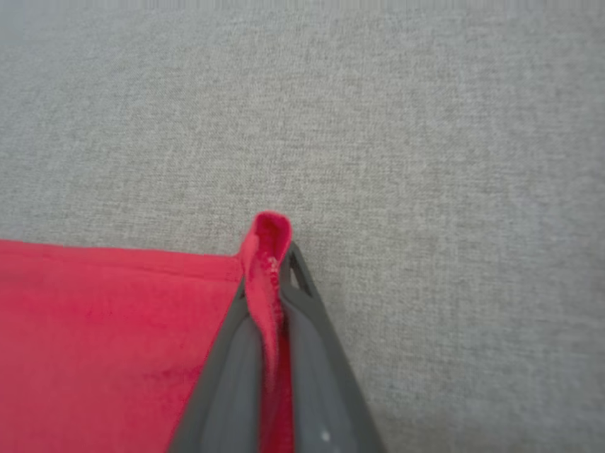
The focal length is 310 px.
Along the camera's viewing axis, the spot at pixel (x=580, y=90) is 12 cm out.
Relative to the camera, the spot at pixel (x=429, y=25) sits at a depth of 14 cm.
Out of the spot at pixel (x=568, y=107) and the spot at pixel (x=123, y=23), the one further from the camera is the spot at pixel (x=123, y=23).
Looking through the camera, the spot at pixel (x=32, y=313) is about 11 cm away.
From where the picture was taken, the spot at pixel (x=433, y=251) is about 11 cm away.
